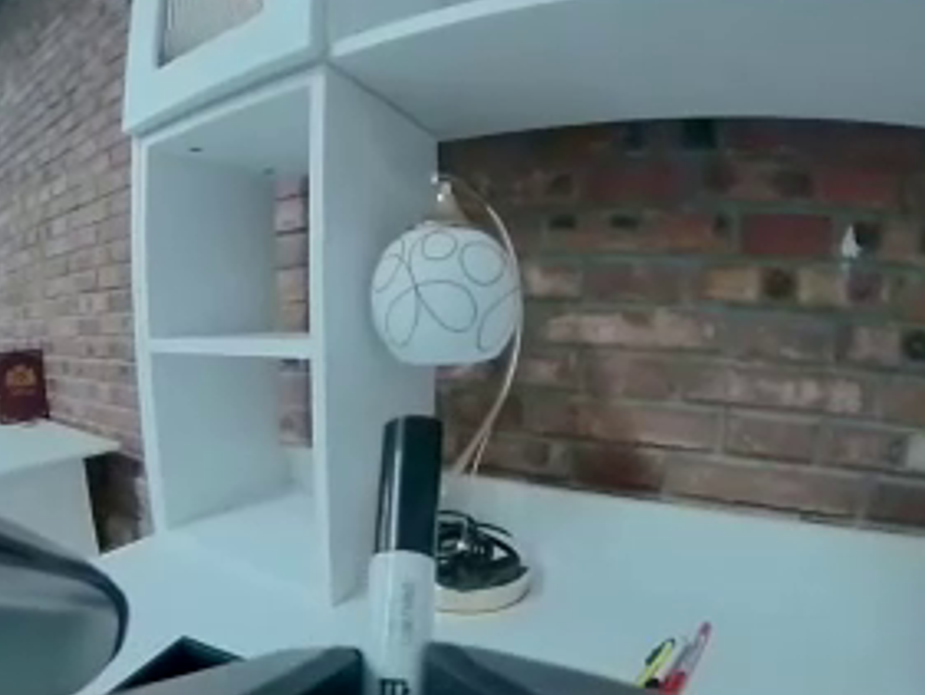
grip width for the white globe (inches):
4.7
